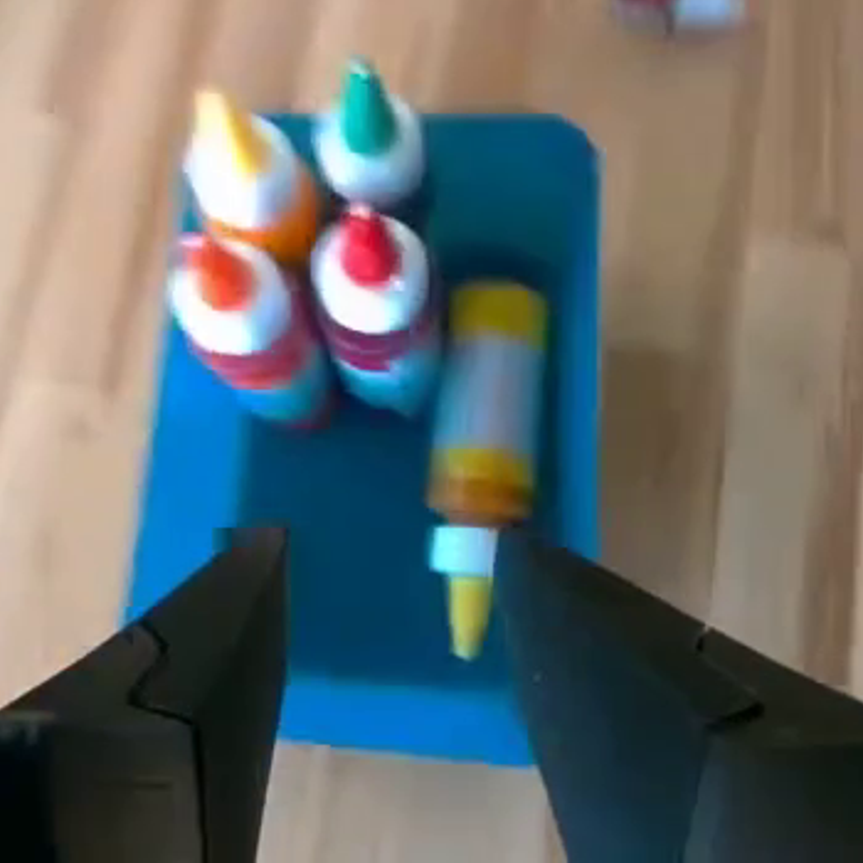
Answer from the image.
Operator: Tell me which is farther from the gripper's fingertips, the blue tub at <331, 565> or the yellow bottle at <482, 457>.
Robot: blue tub
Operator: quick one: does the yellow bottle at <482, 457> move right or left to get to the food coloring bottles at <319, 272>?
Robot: left
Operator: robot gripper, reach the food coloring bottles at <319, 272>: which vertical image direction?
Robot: up
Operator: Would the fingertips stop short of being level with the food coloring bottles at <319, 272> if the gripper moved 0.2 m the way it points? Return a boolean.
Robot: false
